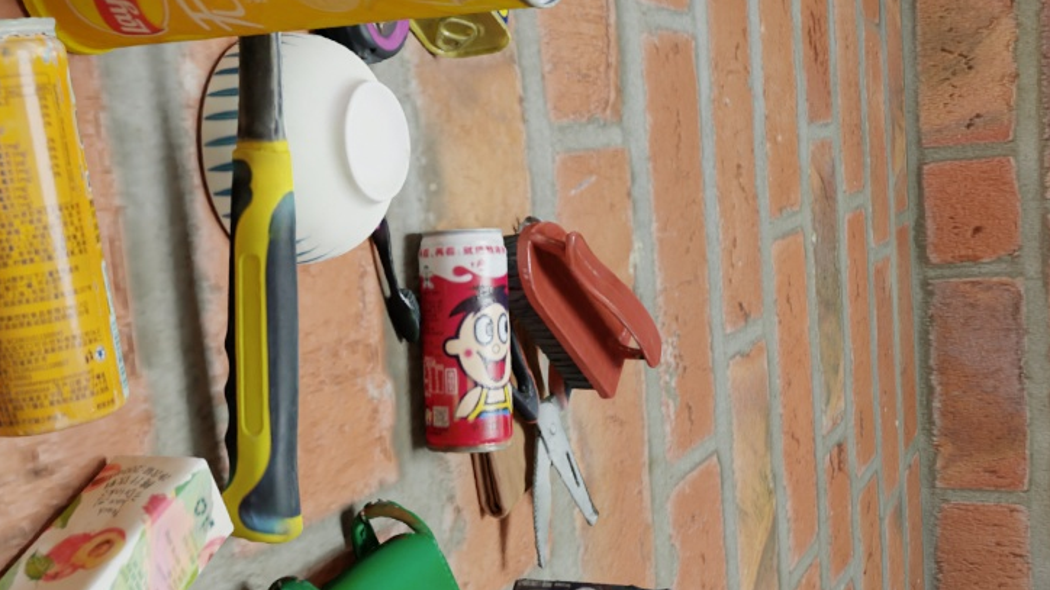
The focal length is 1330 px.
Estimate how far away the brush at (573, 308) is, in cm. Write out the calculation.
Edge pixels: (526, 219), (654, 367)
True size across the view ≈ 12.6 cm
Size in pixels = √((654 - 526)² + (367 - 219)²) = 196 px
Depth = focal length × true size / size in pixels = 1330 × 12.6 / 196 = 85.5 cm
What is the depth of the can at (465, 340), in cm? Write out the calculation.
Edge pixels: (461, 230), (471, 453)
True size across the view ≈ 13.5 cm
Size in pixels = √((471 - 461)² + (453 - 230)²) = 223 px
Depth = focal length × true size / size in pixels = 1330 × 13.5 / 223 = 80.5 cm
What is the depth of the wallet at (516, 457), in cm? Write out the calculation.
Edge pixels: (520, 333), (493, 518)
True size across the view ≈ 12.7 cm
Size in pixels = √((520 - 493)² + (518 - 333)²) = 187 px
Depth = focal length × true size / size in pixels = 1330 × 12.7 / 187 = 90.3 cm
